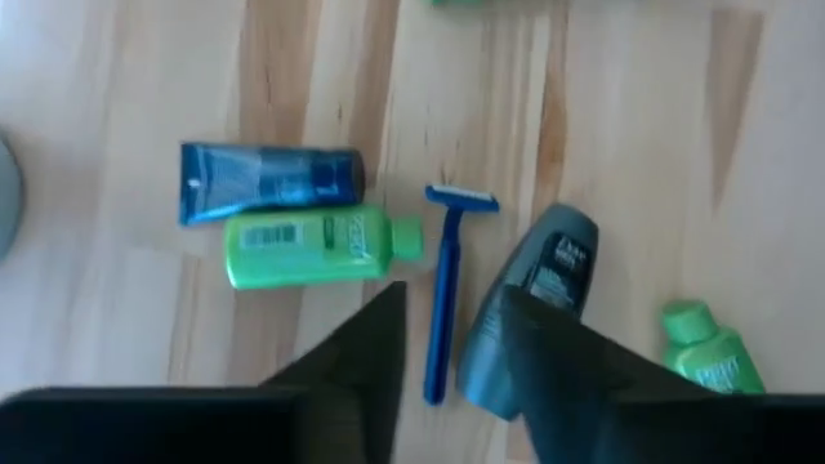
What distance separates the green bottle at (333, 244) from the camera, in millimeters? I'd estimate 212 mm.
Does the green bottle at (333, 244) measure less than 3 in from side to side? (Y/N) Y
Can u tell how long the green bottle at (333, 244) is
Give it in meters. I make the green bottle at (333, 244) about 0.10 m.
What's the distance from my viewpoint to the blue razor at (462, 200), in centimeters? Looks like 23 cm.
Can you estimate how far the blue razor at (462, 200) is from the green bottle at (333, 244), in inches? I get 3 in.
